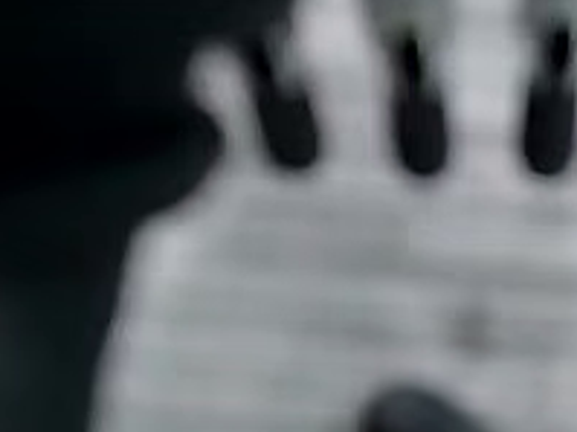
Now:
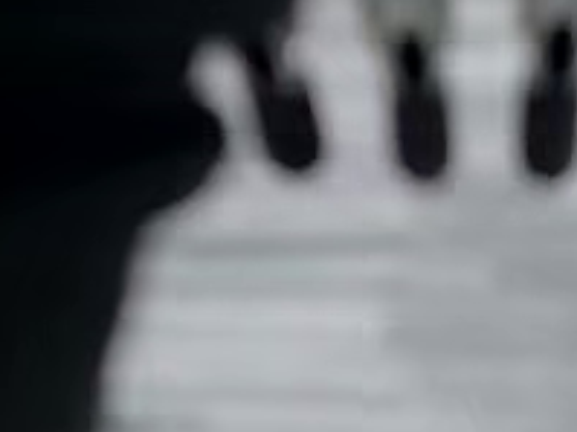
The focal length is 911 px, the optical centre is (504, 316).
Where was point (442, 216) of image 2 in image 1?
hidden
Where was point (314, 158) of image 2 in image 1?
on the gripper
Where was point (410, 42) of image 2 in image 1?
on the gripper
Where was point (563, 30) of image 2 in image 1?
on the gripper
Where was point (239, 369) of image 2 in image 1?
out of view
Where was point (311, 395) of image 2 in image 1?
out of view
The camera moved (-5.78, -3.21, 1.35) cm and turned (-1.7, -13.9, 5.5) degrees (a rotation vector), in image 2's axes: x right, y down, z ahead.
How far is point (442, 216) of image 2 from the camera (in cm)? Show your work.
Same point in image 1: hidden, so can't triangulate
Estimated depth ≈ 66.6 cm
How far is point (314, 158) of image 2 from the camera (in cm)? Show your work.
Same point in image 1: it moves with the camera, so can't triangulate
Estimated depth ≈ 16.5 cm
